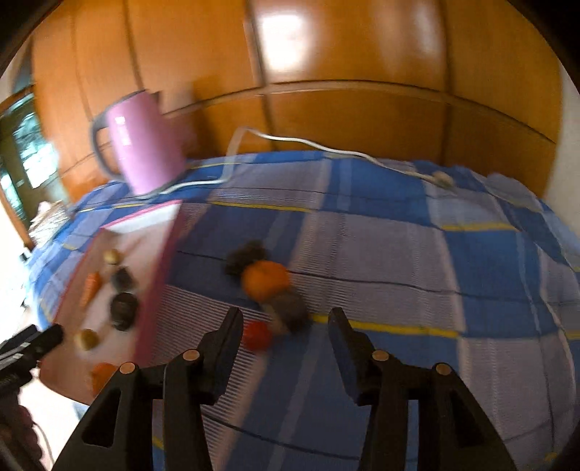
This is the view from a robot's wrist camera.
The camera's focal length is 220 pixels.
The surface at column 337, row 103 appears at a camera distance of 14.5 inches.
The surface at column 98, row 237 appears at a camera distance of 11.7 inches.
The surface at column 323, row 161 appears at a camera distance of 15.2 inches.
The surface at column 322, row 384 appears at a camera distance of 5.5 inches.
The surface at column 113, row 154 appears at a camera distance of 24.8 inches.
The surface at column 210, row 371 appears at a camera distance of 2.7 inches.
